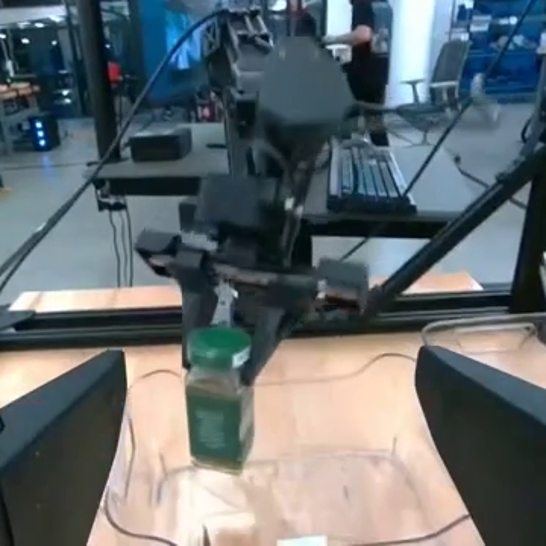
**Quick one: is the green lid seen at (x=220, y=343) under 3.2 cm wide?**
Nope.

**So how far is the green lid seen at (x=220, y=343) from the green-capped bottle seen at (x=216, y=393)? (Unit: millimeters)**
Around 34 mm.

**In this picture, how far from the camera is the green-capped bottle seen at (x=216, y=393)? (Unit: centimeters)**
Around 33.4 cm.

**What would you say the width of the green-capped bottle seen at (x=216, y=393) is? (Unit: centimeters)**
Around 4.5 cm.

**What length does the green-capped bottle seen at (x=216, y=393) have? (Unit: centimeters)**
Around 10.4 cm.

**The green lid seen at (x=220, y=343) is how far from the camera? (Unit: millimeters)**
Around 335 mm.

